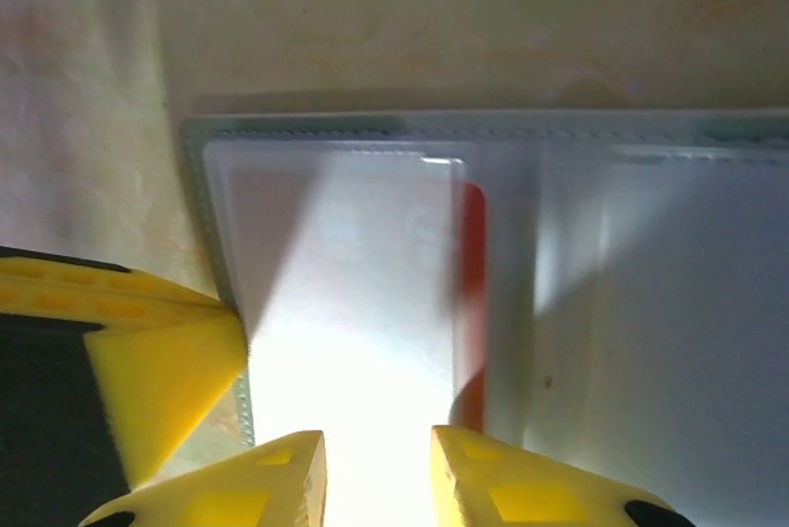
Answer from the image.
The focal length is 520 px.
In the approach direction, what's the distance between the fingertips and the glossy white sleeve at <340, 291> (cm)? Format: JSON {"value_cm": 2.3}
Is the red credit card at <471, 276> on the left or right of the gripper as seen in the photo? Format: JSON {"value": "right"}
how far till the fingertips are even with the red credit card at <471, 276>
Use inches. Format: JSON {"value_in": 0.3}
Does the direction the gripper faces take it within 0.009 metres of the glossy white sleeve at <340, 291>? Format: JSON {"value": false}
